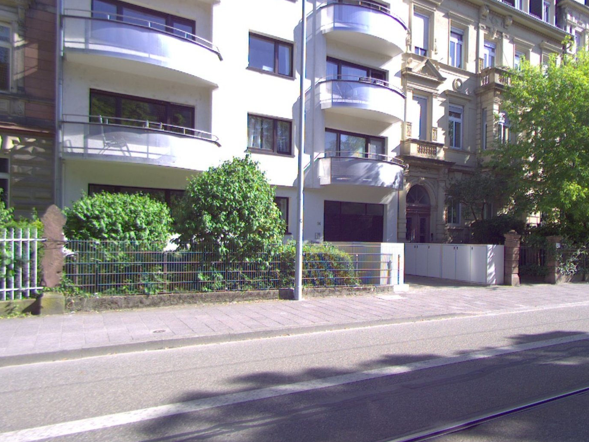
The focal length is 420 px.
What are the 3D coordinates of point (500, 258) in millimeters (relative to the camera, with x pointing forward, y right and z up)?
(13796, 6954, -1205)

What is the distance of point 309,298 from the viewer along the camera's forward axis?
958 centimetres

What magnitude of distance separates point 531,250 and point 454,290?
28.3ft

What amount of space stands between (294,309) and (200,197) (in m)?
3.12

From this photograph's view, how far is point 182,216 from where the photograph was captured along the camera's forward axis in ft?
30.3

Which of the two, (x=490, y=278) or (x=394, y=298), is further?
(x=490, y=278)

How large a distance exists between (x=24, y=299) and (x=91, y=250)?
1.83 metres

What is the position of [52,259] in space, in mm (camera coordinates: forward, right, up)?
(8096, -4408, -692)

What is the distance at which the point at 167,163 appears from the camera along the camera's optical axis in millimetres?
14319

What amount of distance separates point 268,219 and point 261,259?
0.93 meters

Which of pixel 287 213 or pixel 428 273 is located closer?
pixel 428 273

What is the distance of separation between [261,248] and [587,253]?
14.1 meters

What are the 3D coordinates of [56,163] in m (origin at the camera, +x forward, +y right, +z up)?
(13.14, -7.00, 1.62)

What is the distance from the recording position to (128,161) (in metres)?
14.1

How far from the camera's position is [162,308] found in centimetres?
824

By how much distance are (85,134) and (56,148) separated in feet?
3.32

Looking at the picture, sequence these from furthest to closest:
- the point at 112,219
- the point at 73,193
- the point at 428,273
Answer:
the point at 428,273
the point at 73,193
the point at 112,219

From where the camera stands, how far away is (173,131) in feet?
44.2

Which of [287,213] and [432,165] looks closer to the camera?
[287,213]

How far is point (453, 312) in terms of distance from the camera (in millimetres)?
8593

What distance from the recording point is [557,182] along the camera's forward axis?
14545 mm

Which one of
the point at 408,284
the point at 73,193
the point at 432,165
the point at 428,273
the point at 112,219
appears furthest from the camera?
the point at 432,165

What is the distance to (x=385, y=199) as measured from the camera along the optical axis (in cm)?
1867
